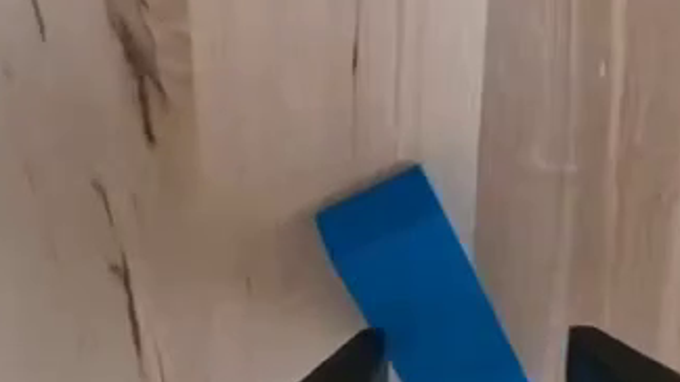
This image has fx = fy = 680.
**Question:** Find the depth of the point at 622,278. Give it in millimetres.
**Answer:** Estimated at 115 millimetres.

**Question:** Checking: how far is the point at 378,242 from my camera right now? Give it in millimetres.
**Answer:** 102 millimetres, roughly.

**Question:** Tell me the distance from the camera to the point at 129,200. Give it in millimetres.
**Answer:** It's roughly 112 millimetres from the lens.

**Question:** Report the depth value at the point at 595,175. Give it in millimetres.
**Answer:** The camera is 110 millimetres from the point at 595,175.

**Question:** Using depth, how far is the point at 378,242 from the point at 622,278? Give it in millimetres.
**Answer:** 46 millimetres

